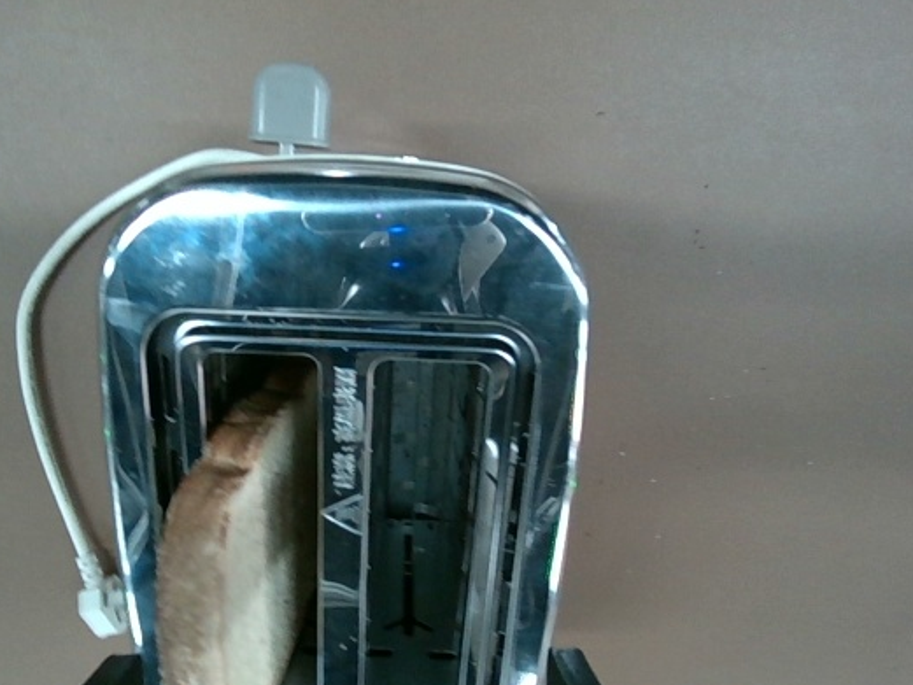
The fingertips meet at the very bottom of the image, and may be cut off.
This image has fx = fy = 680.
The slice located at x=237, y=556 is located 53 millimetres from the end effector's fingertips.
